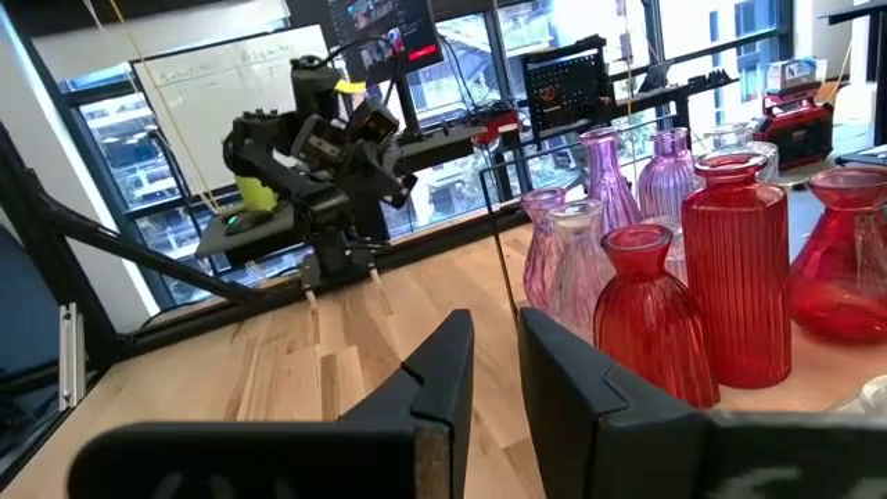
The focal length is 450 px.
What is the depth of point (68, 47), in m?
2.827
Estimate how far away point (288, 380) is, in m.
0.498
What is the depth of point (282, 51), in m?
3.077
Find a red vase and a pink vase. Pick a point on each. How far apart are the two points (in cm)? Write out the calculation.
Red vase: at (647, 316), depth ~ 24.4 cm
Pink vase: at (541, 200), depth ~ 35.3 cm
Offset in the image plane ~ 8.3 cm
Depth offset = 35.3 - 24.4 = 10.9 cm
Total distance = sqrt(offset in the image plane**2 + depth offset**2) = sqrt(8.3**2 + 10.9**2) = 13.7 cm
